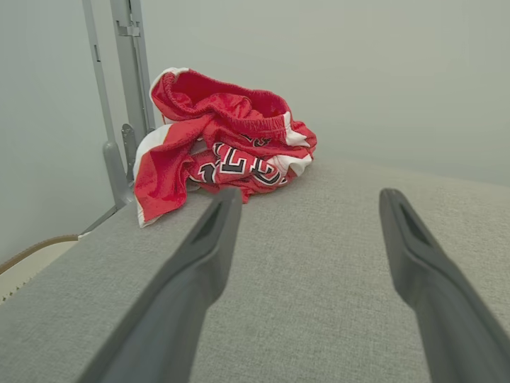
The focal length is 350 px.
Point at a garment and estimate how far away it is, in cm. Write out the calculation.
Position in the image: (234, 142)
Opposite edges: (137, 152), (291, 115)
Span in pixels = √((291 - 137)² + (152 - 115)²) = 158 px
Real span ≈ 18.3 cm
Distance from the camera = focal length · real span / span in pixels = 350 · 18.3 / 158 = 40.5 cm
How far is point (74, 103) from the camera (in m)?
0.70
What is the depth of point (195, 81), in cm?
43.9
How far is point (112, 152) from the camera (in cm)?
81.1
